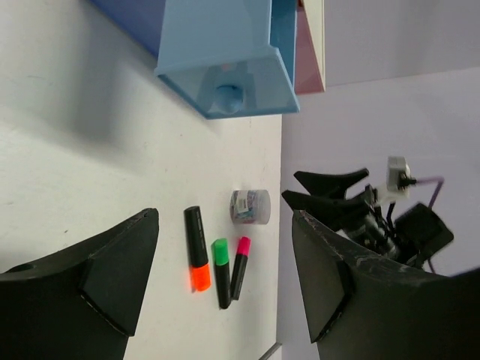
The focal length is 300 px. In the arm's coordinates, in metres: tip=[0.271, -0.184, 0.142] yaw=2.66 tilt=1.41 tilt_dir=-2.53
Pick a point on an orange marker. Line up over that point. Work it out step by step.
Orange marker: pixel (196, 236)
Going straight down, the gripper lands at: (42, 219)
Error right in the picture ≈ 0.189 m
Error up in the picture ≈ -0.010 m
Picture right, in the arm's axes = (cos(yaw), sin(yaw)) = (cos(2.66), sin(2.66)) = (-0.886, 0.463)
Picture up, in the arm's axes = (-sin(yaw), cos(yaw)) = (-0.463, -0.886)
Move = error right · picture right + error up · picture up = 0.189 · (-0.886, 0.463) + (-0.010) · (-0.463, -0.886) = (-0.163, 0.096) m
New position = tip + move = (0.271, -0.184) + (-0.163, 0.096) = (0.108, -0.088) m
Distance to move = √((-0.163)² + 0.096²) = 0.189 m
Lined up to begin with (within 0.02 m)? 0.189 ≥ 0.02, so no
